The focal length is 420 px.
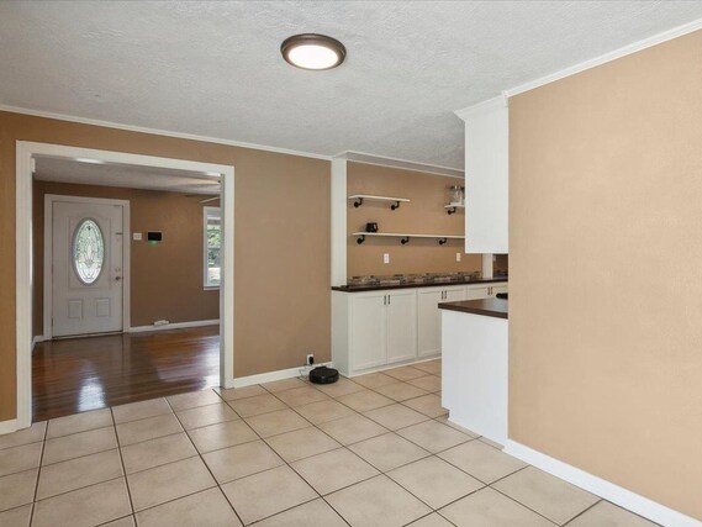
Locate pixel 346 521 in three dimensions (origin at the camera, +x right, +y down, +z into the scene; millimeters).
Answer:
(-24, 1277, 2069)

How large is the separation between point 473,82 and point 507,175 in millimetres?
645

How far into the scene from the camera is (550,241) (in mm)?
2513

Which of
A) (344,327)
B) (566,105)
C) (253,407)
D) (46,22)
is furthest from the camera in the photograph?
(344,327)

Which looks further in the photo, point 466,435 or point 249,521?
point 466,435

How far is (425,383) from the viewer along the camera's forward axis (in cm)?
419

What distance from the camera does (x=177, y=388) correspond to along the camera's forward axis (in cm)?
411

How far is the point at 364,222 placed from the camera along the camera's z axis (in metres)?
4.97

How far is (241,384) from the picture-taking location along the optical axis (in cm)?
411

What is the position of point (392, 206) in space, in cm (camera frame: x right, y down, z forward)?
(53, -71, 520)

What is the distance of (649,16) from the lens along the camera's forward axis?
187 cm

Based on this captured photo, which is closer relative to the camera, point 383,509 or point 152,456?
point 383,509

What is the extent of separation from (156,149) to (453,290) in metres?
3.54

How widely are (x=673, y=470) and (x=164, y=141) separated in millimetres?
4184

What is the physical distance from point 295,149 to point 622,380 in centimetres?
342

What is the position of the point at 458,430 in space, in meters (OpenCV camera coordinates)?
(0.80, 1.24, 3.11)

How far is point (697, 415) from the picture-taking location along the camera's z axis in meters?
1.93

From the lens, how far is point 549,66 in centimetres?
237

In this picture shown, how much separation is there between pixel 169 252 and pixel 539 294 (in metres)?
6.41

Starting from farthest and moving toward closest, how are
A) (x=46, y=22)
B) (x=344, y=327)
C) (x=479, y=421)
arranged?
(x=344, y=327), (x=479, y=421), (x=46, y=22)

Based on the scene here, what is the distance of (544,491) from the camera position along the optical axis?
230cm

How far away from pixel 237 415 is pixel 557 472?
2.35 meters

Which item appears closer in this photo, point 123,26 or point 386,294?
point 123,26
